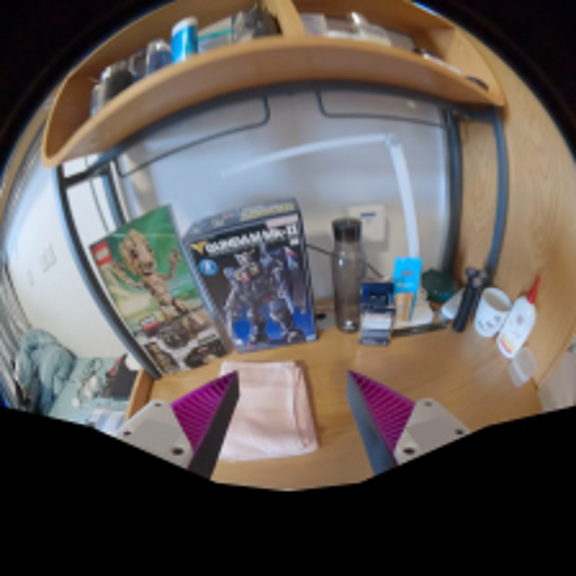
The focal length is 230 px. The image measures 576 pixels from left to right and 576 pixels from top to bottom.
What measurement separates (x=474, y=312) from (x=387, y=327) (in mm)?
288

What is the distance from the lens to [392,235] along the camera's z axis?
559 millimetres

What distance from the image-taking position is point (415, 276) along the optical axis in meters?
0.399

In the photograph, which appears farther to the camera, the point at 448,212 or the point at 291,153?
the point at 448,212

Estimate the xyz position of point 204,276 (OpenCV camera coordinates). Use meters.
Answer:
(-0.148, -0.019, 0.377)

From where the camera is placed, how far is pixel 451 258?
0.569m

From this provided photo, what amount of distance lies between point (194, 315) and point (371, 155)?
1.777 feet

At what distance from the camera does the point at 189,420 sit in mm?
84

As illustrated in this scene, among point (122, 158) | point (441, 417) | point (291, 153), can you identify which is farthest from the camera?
point (122, 158)

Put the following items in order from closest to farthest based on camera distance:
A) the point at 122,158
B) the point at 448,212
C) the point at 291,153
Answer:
the point at 291,153, the point at 122,158, the point at 448,212

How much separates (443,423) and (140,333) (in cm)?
52.9

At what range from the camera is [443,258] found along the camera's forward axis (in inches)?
23.53

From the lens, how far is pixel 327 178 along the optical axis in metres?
0.471

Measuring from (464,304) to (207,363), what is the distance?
0.623 m

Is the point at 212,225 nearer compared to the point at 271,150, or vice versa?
the point at 212,225

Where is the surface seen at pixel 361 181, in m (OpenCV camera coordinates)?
(0.174, -0.253, 0.476)

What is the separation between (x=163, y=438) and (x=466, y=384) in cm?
50.1

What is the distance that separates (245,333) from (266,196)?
1.013 ft

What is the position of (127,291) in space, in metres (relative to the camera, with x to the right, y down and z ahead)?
(-0.324, 0.009, 0.367)

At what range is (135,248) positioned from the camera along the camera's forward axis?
343mm

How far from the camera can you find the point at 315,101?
0.361 meters

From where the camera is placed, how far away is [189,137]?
0.382m

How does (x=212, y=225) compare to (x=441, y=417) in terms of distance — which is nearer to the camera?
(x=441, y=417)
